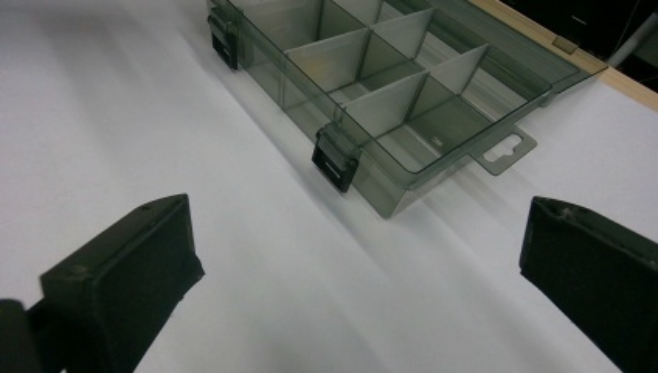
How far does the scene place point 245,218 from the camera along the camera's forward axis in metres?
0.165

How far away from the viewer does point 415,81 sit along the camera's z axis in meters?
0.187

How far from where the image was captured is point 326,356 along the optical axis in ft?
0.441

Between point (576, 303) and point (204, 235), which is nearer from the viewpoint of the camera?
point (576, 303)

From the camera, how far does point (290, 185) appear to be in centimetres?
18.0

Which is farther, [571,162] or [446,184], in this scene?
[571,162]

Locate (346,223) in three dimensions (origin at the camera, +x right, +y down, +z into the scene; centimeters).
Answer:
(0.9, 1.9, 17.2)

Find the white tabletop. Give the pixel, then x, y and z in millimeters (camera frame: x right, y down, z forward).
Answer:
(117, 117), at (-120, -39, 190)

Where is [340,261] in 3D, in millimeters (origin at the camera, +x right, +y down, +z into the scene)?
(6, 36, 159)

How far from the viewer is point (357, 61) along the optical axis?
223mm

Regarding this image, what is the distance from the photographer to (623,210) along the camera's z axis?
0.205 metres

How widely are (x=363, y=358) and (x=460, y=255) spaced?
7.1cm

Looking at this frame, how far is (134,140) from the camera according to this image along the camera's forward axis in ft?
0.598

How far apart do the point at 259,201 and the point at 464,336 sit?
0.373ft

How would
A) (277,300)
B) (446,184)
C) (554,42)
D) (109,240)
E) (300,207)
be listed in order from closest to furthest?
(109,240), (277,300), (300,207), (446,184), (554,42)

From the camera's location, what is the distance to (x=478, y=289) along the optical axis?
0.161m

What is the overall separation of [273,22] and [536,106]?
0.170 metres

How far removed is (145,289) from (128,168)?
0.127 metres
